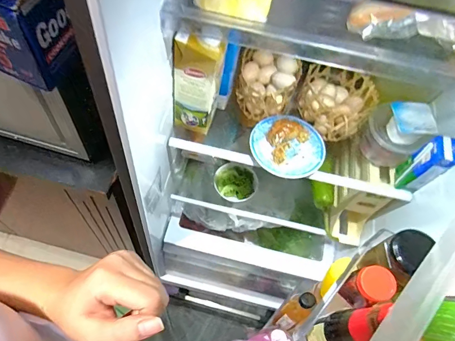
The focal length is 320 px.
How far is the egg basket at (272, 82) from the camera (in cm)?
69.0
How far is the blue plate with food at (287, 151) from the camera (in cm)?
64.5
